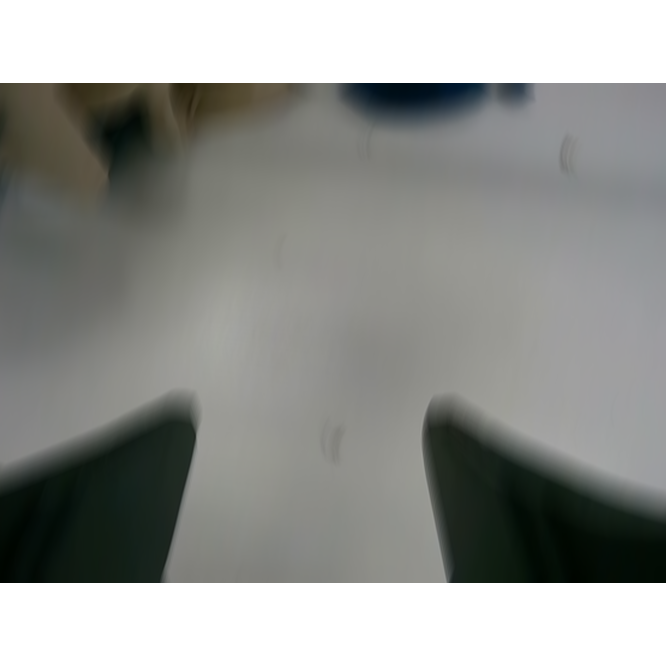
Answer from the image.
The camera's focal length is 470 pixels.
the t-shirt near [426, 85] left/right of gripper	right
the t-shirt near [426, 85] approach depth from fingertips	14.7 in
